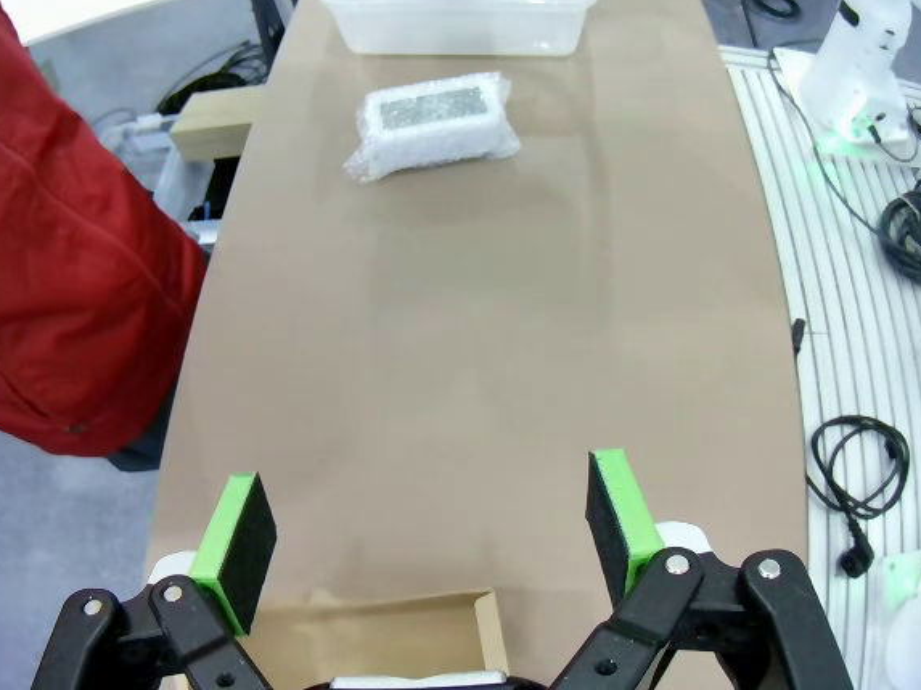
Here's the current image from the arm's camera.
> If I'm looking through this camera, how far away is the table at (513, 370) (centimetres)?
Maybe 51.2 cm.
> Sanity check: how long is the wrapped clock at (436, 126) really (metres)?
That's around 0.153 m.
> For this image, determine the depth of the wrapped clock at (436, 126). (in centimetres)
Around 56.8 cm.
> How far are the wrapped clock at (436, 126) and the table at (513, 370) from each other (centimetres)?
That's roughly 25.4 cm.
